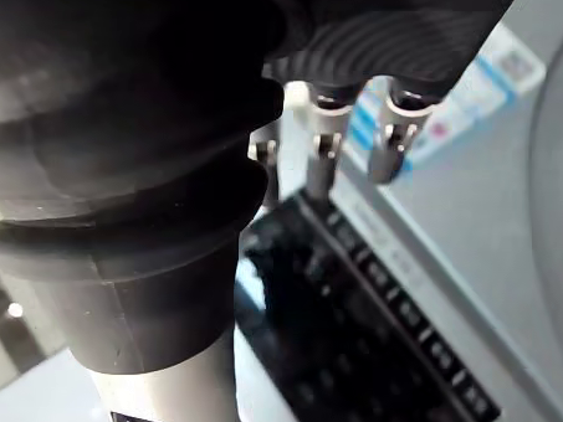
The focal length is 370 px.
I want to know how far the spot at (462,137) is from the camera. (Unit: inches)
9.5
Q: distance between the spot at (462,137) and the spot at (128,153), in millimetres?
239
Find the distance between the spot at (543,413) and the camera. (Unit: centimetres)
18.8
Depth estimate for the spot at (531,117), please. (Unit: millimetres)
250
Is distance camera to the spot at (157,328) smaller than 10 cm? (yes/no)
yes
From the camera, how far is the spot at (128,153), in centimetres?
4.5
